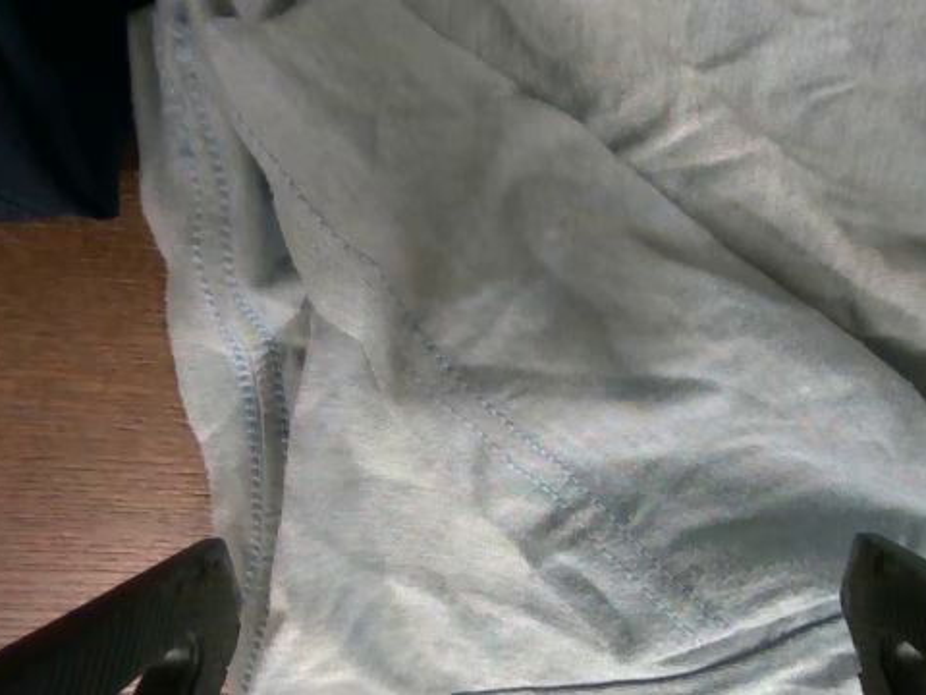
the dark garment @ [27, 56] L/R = left
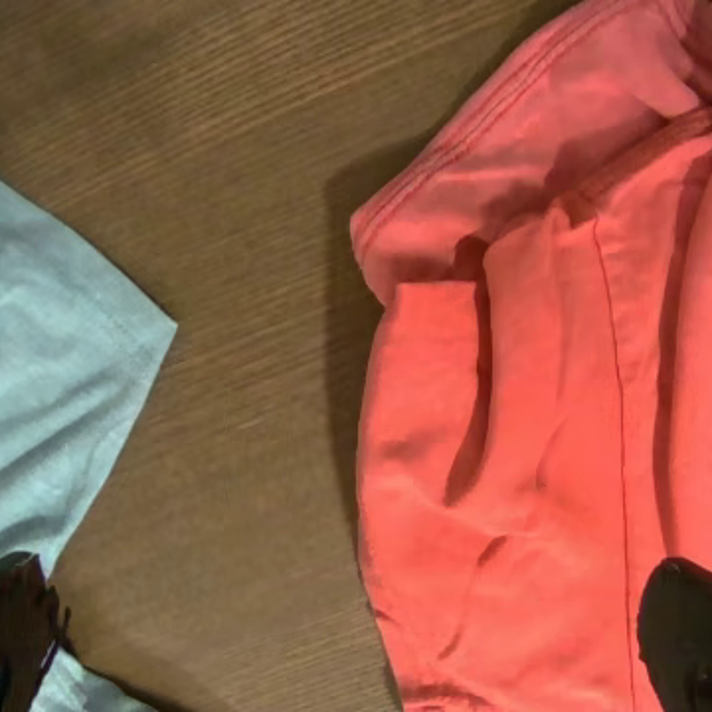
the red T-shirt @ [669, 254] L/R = right
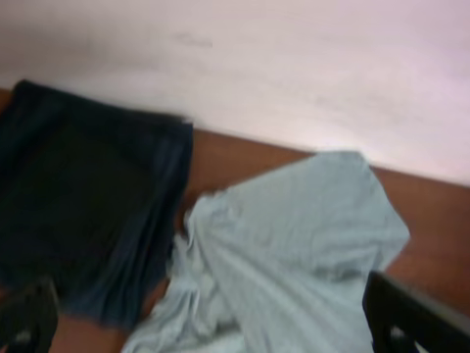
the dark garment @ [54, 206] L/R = left
